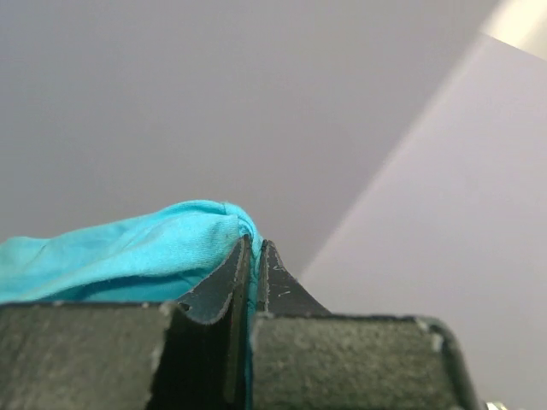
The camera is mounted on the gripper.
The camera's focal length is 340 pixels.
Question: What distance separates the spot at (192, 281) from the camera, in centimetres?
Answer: 17.0

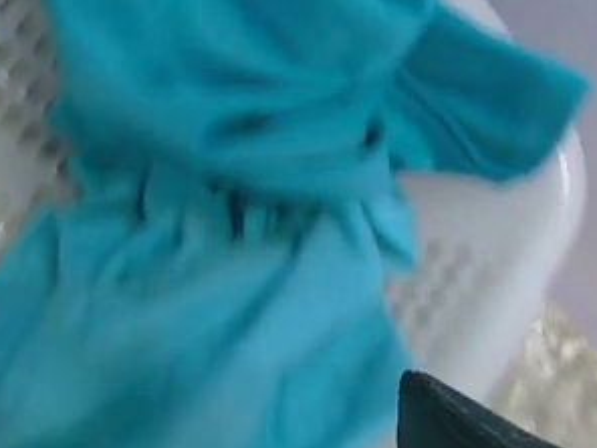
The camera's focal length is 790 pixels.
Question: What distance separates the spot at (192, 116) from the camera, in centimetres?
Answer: 22.9

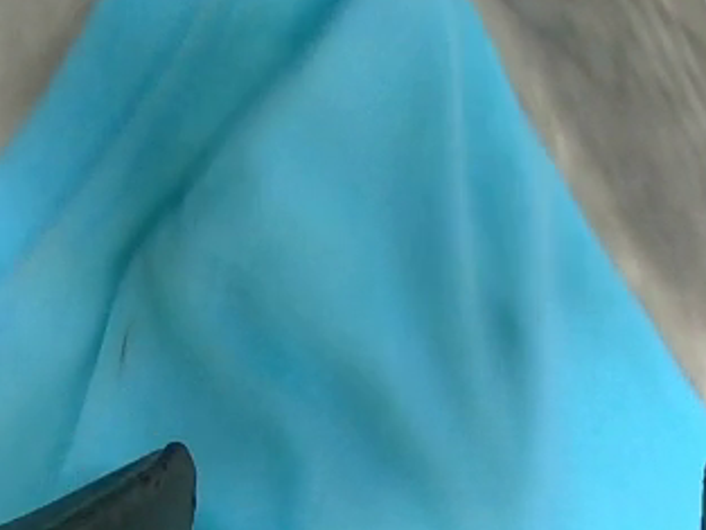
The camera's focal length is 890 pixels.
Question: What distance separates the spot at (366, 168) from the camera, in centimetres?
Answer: 20.6

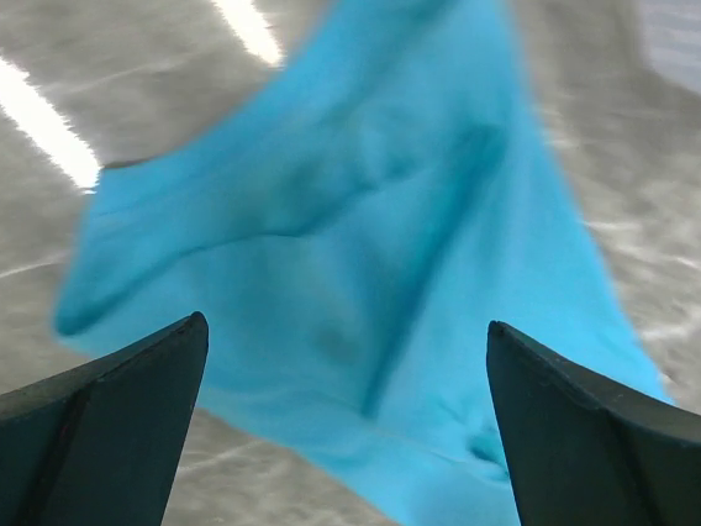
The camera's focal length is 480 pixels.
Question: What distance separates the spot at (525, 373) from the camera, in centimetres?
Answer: 11.2

